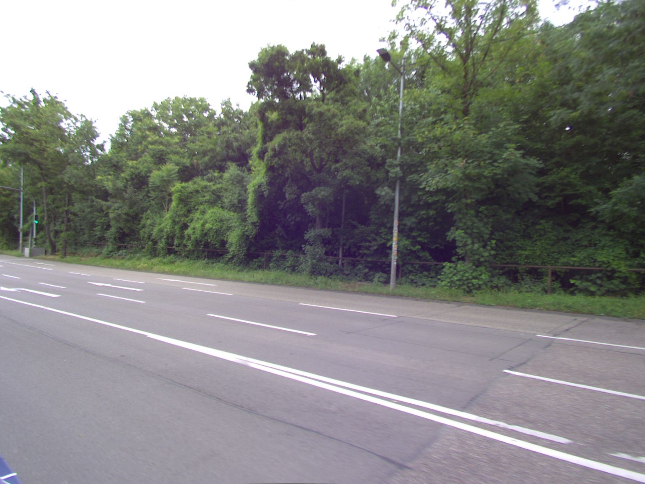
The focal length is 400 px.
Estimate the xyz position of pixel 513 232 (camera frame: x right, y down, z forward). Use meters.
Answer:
(6.03, -0.31, 13.24)

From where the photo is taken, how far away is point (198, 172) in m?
30.2

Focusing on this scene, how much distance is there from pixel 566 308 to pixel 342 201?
9912mm

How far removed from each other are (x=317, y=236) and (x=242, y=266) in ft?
13.9

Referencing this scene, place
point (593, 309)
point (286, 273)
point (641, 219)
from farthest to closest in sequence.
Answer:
1. point (286, 273)
2. point (641, 219)
3. point (593, 309)

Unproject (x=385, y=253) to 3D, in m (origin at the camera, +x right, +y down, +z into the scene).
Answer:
(2.45, 0.44, 16.05)

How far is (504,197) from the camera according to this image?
13693mm

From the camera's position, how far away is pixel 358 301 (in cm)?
1146

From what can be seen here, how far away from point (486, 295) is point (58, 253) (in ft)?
129

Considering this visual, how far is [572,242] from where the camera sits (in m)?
12.5

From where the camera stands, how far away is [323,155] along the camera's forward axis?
56.2 feet

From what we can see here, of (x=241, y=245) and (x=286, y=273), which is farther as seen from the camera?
(x=241, y=245)

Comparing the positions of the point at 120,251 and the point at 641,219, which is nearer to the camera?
the point at 641,219

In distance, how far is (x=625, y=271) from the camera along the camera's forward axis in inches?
442

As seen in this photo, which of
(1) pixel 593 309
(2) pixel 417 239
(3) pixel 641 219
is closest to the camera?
(1) pixel 593 309

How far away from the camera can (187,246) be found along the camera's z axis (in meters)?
24.8

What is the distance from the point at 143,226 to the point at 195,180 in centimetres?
647

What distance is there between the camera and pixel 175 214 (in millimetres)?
24736

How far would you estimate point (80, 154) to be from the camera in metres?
30.7

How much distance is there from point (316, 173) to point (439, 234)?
6.28 m

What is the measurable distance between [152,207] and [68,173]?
370 inches

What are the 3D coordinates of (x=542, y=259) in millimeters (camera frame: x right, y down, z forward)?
(6624, 519, 12683)
